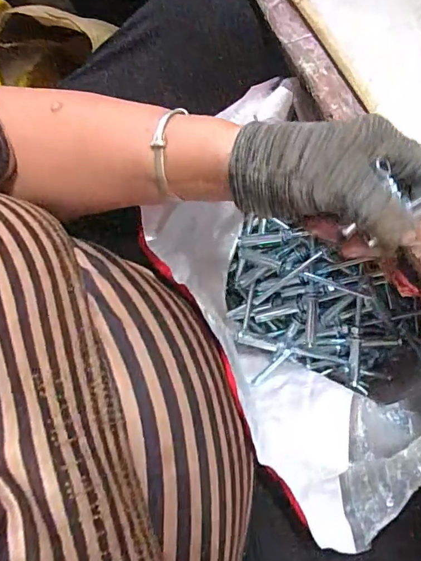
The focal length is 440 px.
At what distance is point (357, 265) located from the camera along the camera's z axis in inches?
17.60

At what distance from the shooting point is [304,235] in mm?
463

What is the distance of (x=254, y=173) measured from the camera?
0.800 ft

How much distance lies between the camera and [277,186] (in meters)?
0.242

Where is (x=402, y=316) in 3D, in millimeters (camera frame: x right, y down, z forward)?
(210, 35, 459)

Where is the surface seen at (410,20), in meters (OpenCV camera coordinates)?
(0.158, -0.206, 0.286)

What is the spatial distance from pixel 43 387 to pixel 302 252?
30.2cm

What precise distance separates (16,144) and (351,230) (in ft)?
0.755

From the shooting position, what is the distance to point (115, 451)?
0.264m

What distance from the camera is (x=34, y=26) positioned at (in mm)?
539

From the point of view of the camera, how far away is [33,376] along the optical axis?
0.793 ft

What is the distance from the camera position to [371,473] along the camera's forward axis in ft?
1.204

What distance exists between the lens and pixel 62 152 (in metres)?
0.319

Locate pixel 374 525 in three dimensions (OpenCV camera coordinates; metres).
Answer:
(0.125, 0.167, 0.349)
